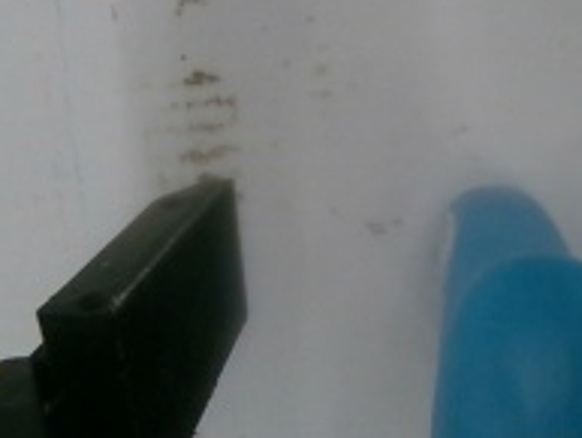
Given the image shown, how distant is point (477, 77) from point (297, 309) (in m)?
0.136

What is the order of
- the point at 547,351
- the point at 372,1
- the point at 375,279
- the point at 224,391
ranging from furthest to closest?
the point at 224,391
the point at 375,279
the point at 372,1
the point at 547,351

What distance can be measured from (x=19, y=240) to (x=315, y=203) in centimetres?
14.2

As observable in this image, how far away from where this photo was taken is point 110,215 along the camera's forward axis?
324 mm

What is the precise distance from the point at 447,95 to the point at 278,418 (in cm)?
17.3

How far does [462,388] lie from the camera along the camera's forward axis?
142 millimetres

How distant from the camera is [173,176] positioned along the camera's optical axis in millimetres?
315

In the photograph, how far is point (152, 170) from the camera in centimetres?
31.6

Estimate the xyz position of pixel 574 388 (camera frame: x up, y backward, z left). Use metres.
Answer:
(-0.035, -0.129, -0.059)

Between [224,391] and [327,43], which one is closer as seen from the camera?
[327,43]

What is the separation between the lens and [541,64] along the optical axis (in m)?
0.271

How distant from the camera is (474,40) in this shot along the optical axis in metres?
0.275

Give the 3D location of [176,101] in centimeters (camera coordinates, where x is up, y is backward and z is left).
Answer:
(5.3, -30.8, 5.0)

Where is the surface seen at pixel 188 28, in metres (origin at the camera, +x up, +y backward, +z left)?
(0.085, -0.301, 0.044)

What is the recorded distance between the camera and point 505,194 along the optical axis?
0.903 feet

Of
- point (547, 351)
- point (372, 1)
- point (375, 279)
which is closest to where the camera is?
point (547, 351)

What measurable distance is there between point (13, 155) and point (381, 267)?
17.8 centimetres

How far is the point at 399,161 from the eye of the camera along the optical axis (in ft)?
0.956

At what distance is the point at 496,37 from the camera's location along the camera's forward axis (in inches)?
10.75

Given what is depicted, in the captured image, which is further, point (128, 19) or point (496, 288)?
point (128, 19)

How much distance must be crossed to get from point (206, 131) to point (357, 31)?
82 mm

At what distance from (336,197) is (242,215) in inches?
1.74

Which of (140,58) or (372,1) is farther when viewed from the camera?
(140,58)
